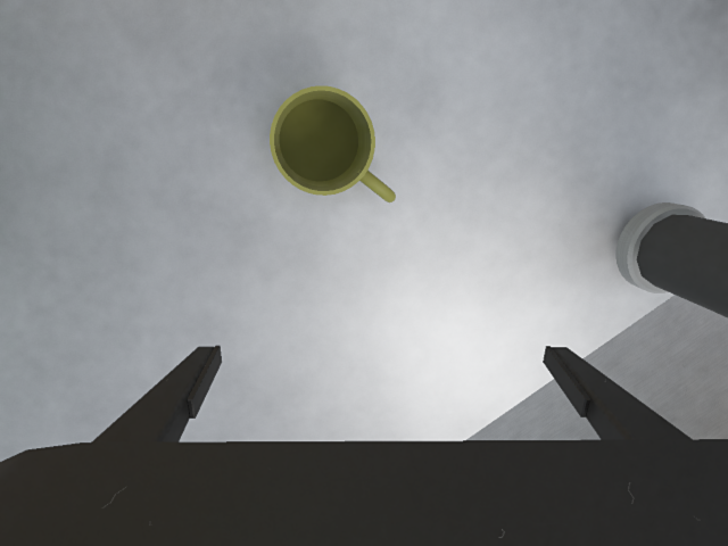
Between the mug @ (325, 142) and the spot at (304, 373), the one closer to the camera is the mug @ (325, 142).
In this image, the depth of the spot at (529, 109) is roughly 16.1 inches.
In the depth comparison of the spot at (166, 380) and the spot at (353, 377), the closer one is the spot at (166, 380).
The distance from the camera to the spot at (275, 98) is 15.0 inches.
The vector from the mug @ (325, 142) to the spot at (166, 380) has a length of 12.2 inches.
The depth of the spot at (727, 87) is 16.8 inches.
From where the picture was taken, the spot at (238, 336) is about 17.1 inches away.
